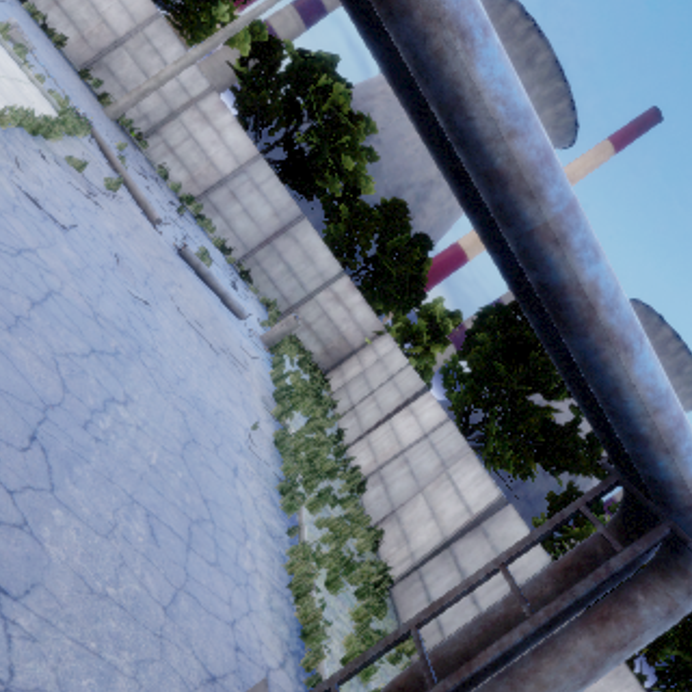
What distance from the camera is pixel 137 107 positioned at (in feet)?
97.8

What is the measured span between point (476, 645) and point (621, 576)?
1671 mm

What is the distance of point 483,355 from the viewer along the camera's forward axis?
935 inches

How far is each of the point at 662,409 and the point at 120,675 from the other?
17.3ft

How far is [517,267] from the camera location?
18.6ft

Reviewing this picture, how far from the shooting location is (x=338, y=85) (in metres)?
34.6

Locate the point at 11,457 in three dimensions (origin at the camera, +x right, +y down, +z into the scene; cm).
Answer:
(-319, 116, 743)

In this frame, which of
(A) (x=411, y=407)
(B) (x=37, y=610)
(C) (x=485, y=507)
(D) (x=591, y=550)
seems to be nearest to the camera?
(B) (x=37, y=610)

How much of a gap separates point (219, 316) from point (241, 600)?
12.8 metres

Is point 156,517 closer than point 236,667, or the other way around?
point 236,667

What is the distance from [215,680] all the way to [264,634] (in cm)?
183

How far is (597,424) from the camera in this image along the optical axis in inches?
246

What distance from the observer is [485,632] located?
266 inches

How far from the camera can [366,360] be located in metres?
31.6

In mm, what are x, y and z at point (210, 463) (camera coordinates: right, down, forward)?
(-2180, 2065, 12152)

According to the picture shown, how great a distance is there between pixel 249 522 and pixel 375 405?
15.0 metres

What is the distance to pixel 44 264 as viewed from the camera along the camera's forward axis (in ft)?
39.3

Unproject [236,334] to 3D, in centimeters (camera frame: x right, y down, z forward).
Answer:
(-307, -21, 2196)

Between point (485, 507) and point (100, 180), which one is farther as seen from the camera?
point (100, 180)

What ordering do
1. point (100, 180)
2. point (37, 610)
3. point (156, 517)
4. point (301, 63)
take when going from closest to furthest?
point (37, 610), point (156, 517), point (100, 180), point (301, 63)

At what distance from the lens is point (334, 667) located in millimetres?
10518

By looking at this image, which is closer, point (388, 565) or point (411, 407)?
point (388, 565)

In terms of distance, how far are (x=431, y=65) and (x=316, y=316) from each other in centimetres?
2828
